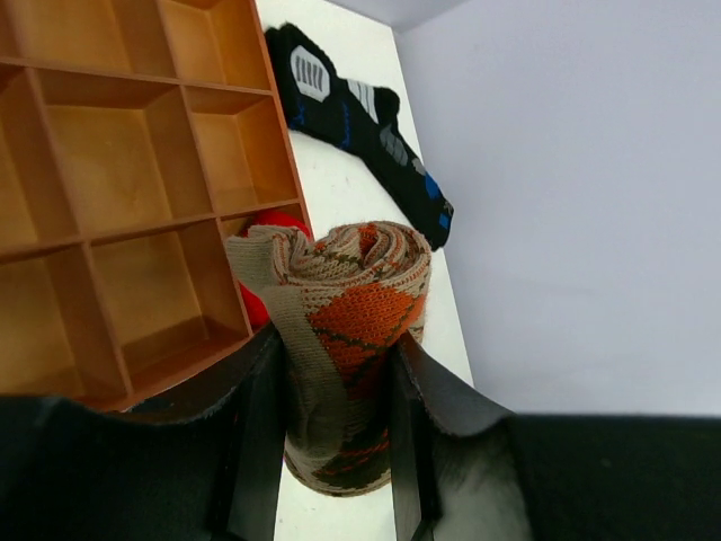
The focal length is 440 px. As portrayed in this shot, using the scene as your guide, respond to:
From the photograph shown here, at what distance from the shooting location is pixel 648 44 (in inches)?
20.11

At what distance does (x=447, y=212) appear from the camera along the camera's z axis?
649mm

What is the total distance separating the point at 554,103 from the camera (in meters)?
0.579

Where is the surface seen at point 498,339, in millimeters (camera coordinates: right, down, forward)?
(224, 107, 707)

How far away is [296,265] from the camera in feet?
0.399

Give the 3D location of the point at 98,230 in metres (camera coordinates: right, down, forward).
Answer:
(-0.156, -0.026, 0.262)

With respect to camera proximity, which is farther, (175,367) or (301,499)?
(301,499)

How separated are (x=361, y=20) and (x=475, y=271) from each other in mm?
393

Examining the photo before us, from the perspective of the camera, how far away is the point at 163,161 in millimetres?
293

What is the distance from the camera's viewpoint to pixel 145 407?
0.072 m

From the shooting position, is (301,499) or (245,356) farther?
(301,499)

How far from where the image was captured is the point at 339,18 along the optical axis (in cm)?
51.8

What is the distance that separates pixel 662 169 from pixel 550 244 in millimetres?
161

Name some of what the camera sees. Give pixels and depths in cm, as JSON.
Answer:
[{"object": "tan-brown argyle sock", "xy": [355, 303], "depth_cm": 11.0}, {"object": "orange tray", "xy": [147, 225], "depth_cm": 25.7}]

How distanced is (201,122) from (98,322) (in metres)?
0.175

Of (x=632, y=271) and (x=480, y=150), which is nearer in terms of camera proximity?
(x=632, y=271)

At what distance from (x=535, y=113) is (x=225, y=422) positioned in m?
0.634

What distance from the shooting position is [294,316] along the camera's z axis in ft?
0.374
